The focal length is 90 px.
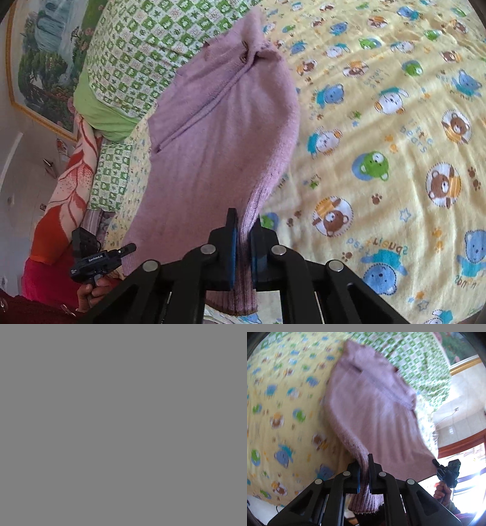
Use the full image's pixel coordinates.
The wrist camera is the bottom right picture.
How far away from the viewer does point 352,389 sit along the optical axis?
23.9 centimetres

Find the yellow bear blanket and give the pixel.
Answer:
(277, 406)

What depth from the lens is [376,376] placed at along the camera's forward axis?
1.059ft

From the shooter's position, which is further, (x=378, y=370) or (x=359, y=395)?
(x=378, y=370)

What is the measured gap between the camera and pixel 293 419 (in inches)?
5.09

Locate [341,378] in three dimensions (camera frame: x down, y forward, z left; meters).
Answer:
(-0.153, 0.221, 0.068)

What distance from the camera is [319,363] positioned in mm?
189

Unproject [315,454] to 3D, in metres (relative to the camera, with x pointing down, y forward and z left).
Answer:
(0.038, 0.140, 0.086)

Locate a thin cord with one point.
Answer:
(445, 417)

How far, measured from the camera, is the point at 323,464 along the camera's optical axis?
0.146 metres

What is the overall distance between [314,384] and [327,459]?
17.1 cm

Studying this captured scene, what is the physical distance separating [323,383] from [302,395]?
6.2 centimetres

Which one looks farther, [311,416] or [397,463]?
[397,463]

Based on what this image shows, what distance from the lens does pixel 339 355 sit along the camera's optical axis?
9.64 inches

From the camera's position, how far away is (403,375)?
556mm

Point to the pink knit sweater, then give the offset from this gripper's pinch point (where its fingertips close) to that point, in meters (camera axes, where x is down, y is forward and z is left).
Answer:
(366, 409), offset (-0.097, 0.117, -0.005)

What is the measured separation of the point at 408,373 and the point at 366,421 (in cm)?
61.2

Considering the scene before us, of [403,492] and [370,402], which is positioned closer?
[403,492]

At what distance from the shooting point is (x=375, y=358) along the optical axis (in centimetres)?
36.4

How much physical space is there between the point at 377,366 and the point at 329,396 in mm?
315
